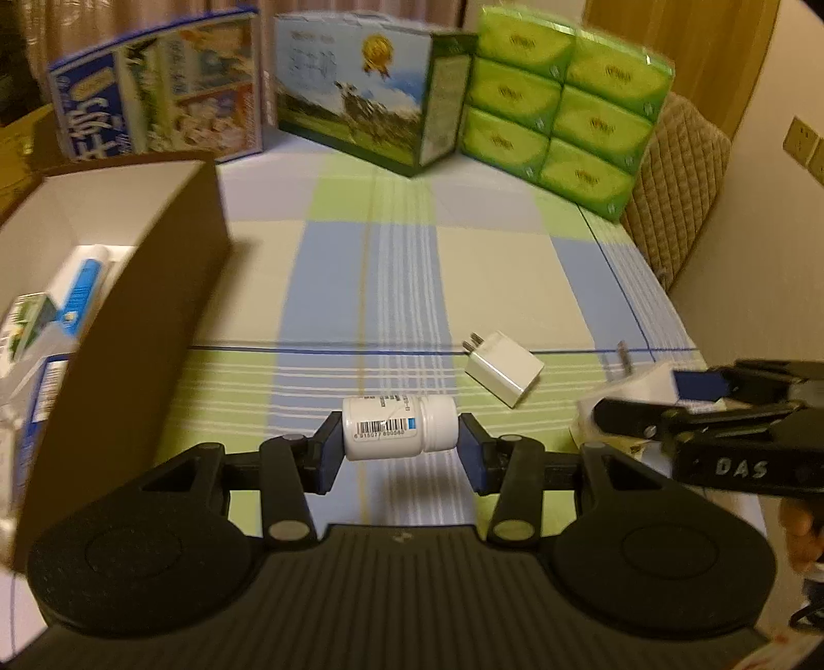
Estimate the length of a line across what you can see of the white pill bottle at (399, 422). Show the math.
Actual size ≈ 2.4 cm
Opposite edges: (398, 396), (402, 457)
Apparent size = sqrt((402 - 398)^2 + (457 - 396)^2) = 61 px
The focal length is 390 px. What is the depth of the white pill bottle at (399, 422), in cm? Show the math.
Distance = focal length * actual size / apparent size = 390 * 2.4 / 61 = 15.3 cm
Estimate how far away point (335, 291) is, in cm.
34.9
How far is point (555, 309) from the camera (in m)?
0.367
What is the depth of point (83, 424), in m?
0.147
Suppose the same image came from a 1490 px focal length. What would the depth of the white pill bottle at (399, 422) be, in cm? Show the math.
Distance = focal length * actual size / apparent size = 1490 * 2.4 / 61 = 58.6 cm
